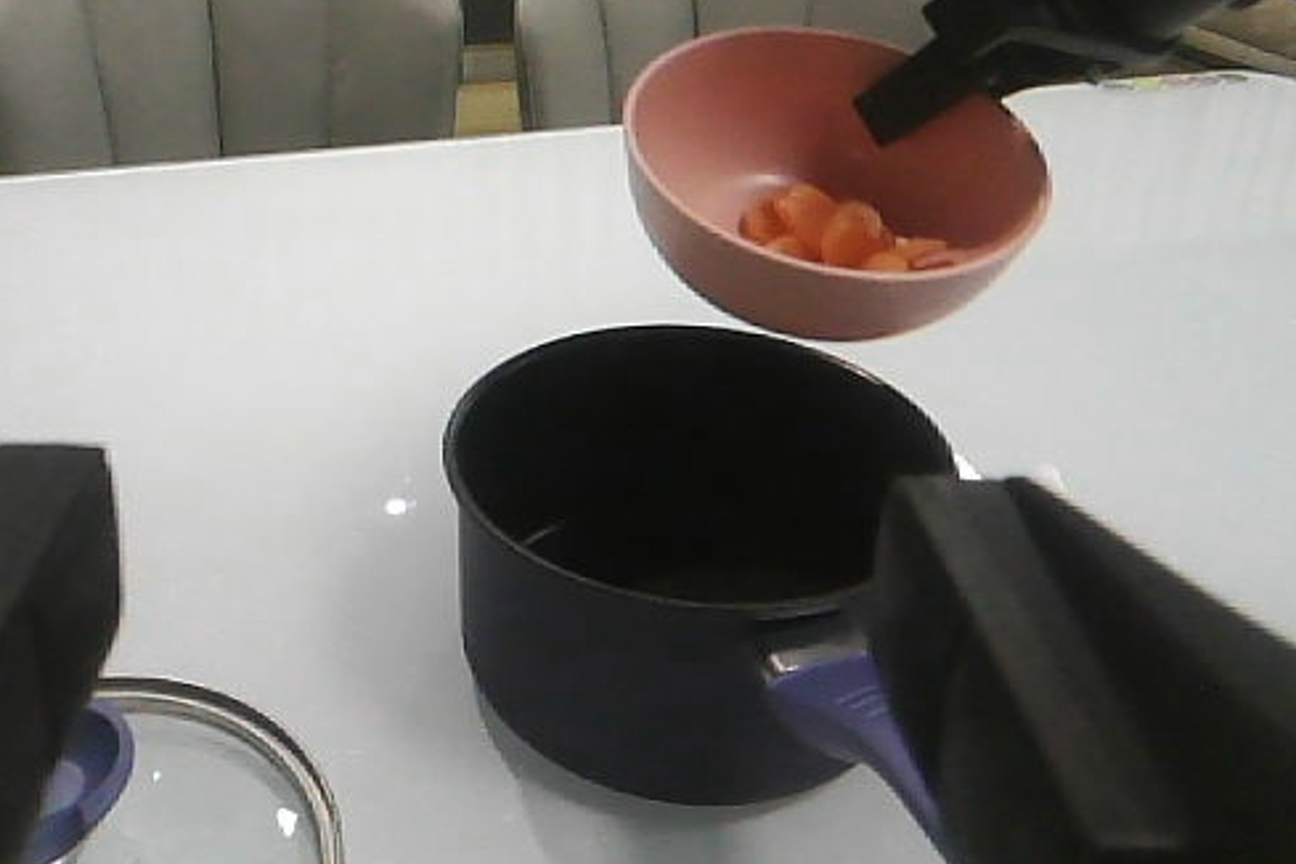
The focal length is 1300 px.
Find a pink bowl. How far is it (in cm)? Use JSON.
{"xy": [740, 115], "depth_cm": 46.6}
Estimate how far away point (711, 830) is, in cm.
40.2
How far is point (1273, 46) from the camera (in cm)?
154.7
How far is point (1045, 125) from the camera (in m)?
0.995
